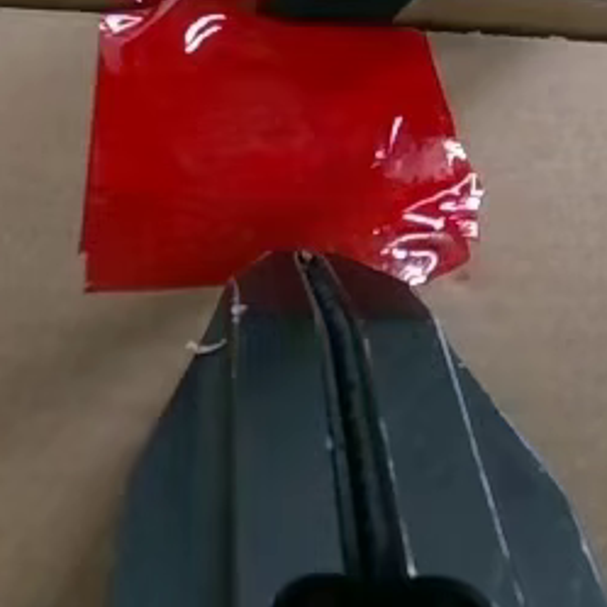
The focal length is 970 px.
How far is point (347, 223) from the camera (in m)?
0.112
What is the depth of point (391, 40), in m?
0.131
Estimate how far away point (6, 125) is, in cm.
11.4
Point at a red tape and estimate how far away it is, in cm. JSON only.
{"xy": [254, 135], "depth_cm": 11.9}
